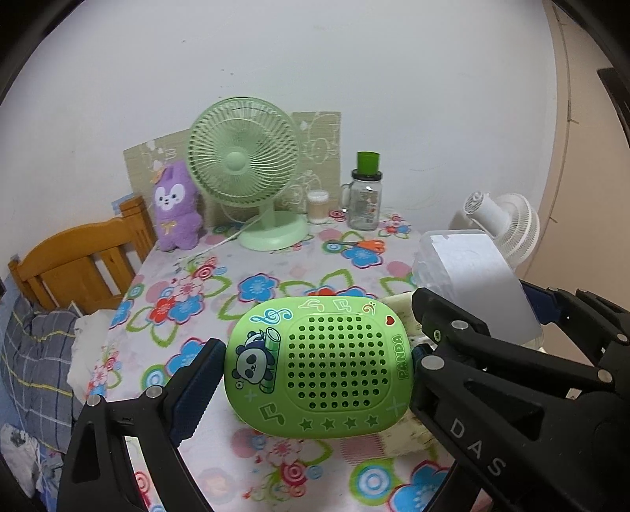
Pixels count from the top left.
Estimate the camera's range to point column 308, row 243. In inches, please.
21.1 inches
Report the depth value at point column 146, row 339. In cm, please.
32.6 centimeters
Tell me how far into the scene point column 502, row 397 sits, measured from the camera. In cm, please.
4.3 centimeters
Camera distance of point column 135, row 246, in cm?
56.3 centimeters
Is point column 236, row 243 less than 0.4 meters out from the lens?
no
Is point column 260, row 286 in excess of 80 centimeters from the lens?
no
